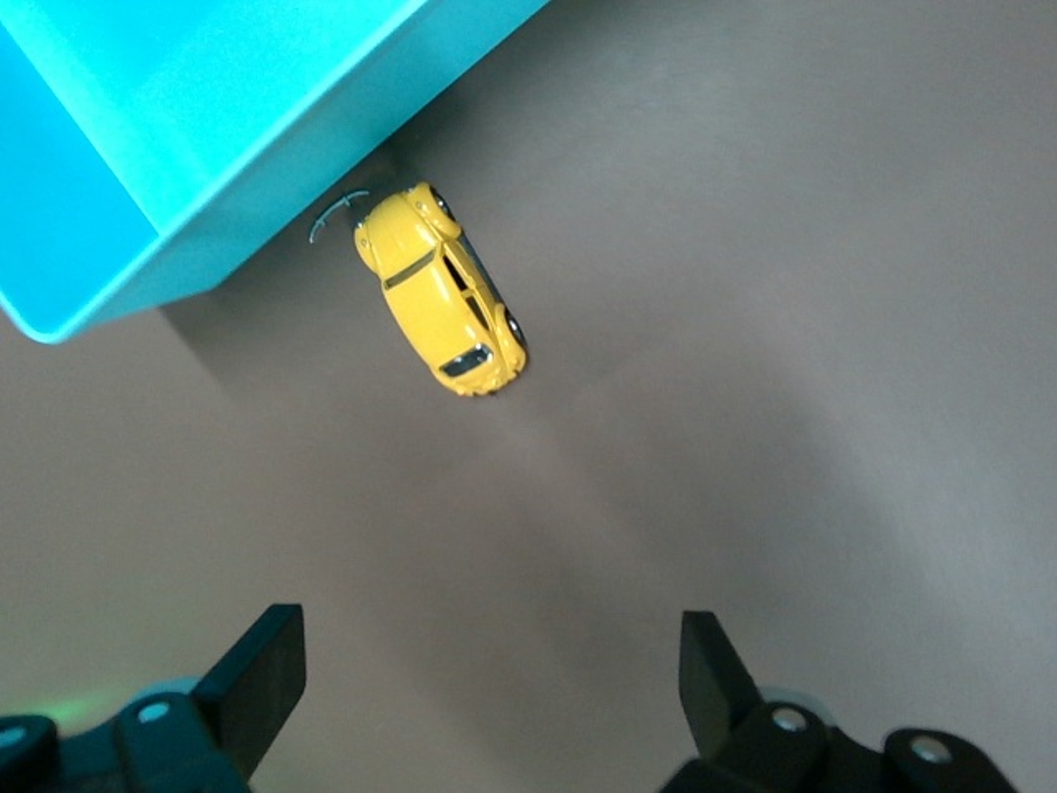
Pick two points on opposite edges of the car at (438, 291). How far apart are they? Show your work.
Physical size: about 10.5 cm
Opposite edges: (383, 198), (497, 390)
Size in pixels = sqrt((497 - 383)^2 + (390 - 198)^2) = 223 px
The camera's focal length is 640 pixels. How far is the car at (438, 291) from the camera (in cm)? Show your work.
Distance from the camera = focal length * physical size / size in pixels = 640 * 10.5 / 223 = 30.1 cm
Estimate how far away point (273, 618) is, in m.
0.142
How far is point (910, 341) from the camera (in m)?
0.296
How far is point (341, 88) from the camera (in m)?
0.222
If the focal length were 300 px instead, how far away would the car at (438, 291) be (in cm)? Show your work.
Distance from the camera = focal length * physical size / size in pixels = 300 * 10.5 / 223 = 14.1 cm
